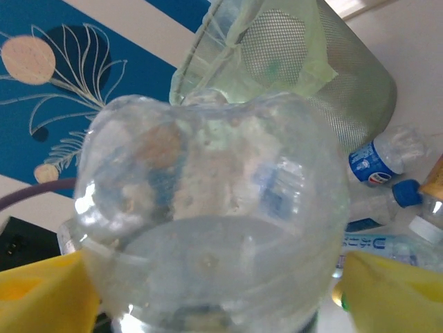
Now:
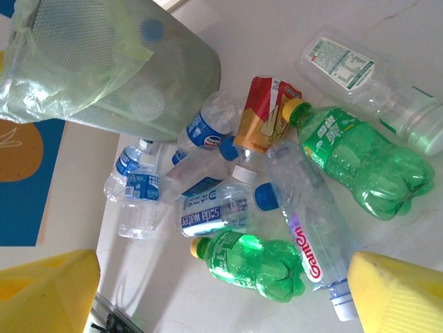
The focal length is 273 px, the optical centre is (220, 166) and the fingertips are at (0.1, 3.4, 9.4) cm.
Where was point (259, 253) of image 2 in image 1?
out of view
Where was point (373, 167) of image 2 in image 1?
out of view
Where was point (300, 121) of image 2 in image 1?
out of view
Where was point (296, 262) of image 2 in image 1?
out of view
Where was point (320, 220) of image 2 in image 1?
out of view
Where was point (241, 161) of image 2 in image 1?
[426, 213]
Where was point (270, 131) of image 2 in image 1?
out of view
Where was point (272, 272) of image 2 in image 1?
out of view
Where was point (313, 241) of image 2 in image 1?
out of view
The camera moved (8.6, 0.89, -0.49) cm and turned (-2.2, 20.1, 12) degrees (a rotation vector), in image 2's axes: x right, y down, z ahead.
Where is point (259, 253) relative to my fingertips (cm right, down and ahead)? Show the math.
Same point in image 1: out of view, so can't triangulate
Depth by eye ~ 29.4 cm
Right of the camera = (x - centre x) * depth / focal length = (259 - 220) * 29.4 / 273 = 4.2 cm
Down from the camera = (y - centre y) * depth / focal length = (253 - 166) * 29.4 / 273 = 9.4 cm
From the fingertips = (right, down, depth) - fingertips = (4.2, 9.4, 29.4) - (0.1, 3.4, 9.4) = (4.1, 6.0, 20.0) cm
Between the fingers? no
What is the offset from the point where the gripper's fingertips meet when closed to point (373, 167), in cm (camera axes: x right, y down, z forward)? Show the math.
Same point in image 1: out of view, so can't triangulate
Depth by eye ~ 22.6 cm
Right of the camera = (x - centre x) * depth / focal length = (373 - 220) * 22.6 / 273 = 12.7 cm
Down from the camera = (y - centre y) * depth / focal length = (167 - 166) * 22.6 / 273 = 0.1 cm
From the fingertips = (right, down, depth) - fingertips = (12.7, 0.1, 22.6) - (0.1, 3.4, 9.4) = (12.6, -3.3, 13.2) cm
Between the fingers? no
